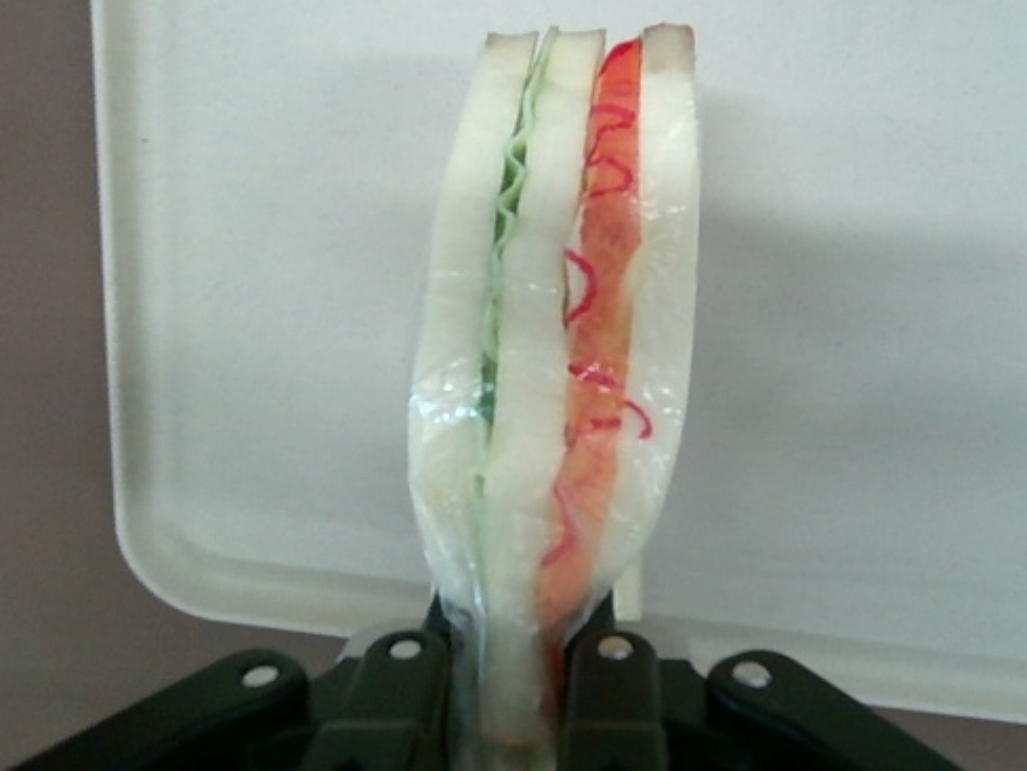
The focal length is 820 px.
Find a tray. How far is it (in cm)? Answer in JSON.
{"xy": [969, 230], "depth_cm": 24.4}
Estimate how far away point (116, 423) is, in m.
0.266
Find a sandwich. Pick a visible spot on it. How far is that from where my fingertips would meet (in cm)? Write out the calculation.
Where the fingertips would meet: at (535, 585), depth ≈ 16.3 cm
Sandwich: at (559, 396), depth ≈ 12.3 cm
Ahead = object depth - fingertip depth = 12.3 - 16.3 = -4.0 cm
Right of the fingertips ≈ 0.7 cm
Down from the fingertips ≈ -4.2 cm
Total distance = √(ahead² + right² + down²) = √((-4.0)² + 0.7² + (-4.2)²) = 5.8 cm
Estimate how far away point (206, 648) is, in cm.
30.3
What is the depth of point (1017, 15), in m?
0.225
